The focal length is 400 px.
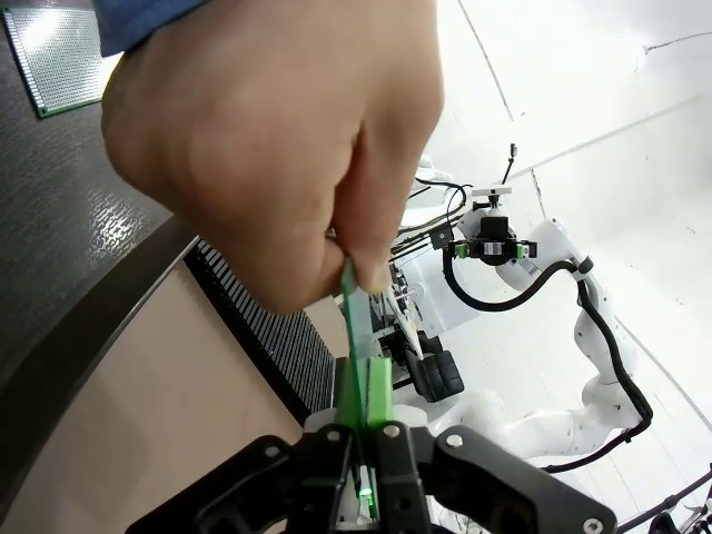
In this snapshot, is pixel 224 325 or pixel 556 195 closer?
pixel 224 325

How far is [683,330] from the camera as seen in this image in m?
2.740

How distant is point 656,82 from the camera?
129.73 inches

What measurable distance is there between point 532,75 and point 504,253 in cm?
367.8

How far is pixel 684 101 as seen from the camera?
334.4 cm

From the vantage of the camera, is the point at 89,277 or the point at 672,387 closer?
the point at 89,277

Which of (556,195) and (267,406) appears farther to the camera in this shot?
(556,195)

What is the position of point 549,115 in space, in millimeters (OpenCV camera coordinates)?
(1984, -1619, 3604)

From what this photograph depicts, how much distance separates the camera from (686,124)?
3.479 metres

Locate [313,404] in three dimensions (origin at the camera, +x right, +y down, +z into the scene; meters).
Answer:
(-0.056, 0.173, 0.511)

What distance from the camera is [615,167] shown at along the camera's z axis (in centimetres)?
381.4

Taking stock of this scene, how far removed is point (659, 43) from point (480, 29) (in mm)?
2248

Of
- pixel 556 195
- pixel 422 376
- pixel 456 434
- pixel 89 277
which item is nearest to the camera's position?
pixel 456 434

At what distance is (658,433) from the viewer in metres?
2.181

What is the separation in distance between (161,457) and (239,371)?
6.63 inches

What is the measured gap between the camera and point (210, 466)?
301 mm

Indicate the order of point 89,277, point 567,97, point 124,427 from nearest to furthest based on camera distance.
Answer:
point 124,427
point 89,277
point 567,97

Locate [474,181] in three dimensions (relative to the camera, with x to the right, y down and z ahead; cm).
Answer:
(122.5, -93.9, 397.6)

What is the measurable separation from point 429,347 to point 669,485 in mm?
2208

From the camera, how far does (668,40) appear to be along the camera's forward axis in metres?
3.006

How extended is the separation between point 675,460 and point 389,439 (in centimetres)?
312.2

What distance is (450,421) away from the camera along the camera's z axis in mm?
814

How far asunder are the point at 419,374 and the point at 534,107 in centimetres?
284.0
